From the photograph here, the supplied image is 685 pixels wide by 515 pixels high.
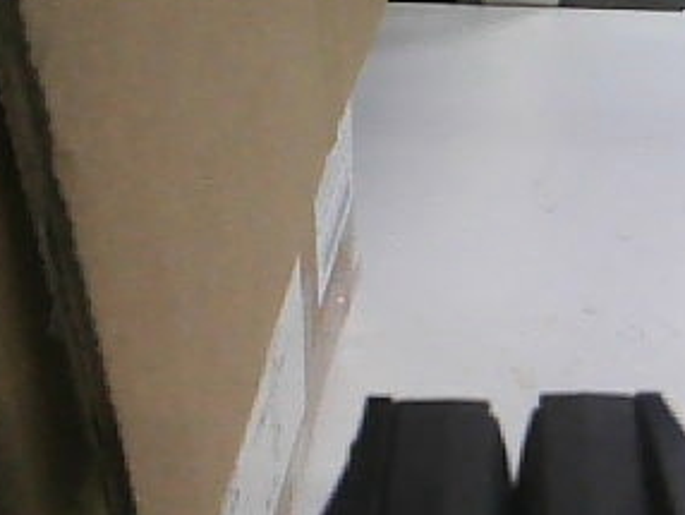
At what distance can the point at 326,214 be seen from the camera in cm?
37.3

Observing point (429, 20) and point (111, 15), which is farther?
point (429, 20)

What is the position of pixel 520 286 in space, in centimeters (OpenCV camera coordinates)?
(6.8, 1.1, 45.2)

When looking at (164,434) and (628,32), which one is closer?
(164,434)

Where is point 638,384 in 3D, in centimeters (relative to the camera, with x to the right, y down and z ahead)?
(10.0, 4.3, 40.2)

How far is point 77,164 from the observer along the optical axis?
14.7cm

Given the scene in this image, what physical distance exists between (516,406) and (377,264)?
0.310 feet

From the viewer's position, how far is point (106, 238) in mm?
158

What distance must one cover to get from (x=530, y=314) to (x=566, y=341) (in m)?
0.02

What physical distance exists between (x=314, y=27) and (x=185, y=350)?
10.7cm

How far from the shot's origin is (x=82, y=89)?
0.14m

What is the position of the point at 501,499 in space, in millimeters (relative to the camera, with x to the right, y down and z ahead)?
(13, 19, 95)

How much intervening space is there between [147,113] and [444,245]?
0.32 meters

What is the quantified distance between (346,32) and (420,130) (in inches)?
9.54

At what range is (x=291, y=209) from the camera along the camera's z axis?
27.2cm

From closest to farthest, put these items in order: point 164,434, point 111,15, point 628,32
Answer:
point 111,15
point 164,434
point 628,32

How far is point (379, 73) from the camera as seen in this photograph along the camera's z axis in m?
0.61

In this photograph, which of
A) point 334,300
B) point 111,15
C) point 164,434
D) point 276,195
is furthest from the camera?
point 334,300

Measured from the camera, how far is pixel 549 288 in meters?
0.45

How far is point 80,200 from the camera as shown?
0.15m

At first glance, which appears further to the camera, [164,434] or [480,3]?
[480,3]

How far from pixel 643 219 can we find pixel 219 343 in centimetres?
31.0

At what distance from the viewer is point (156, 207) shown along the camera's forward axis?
176mm
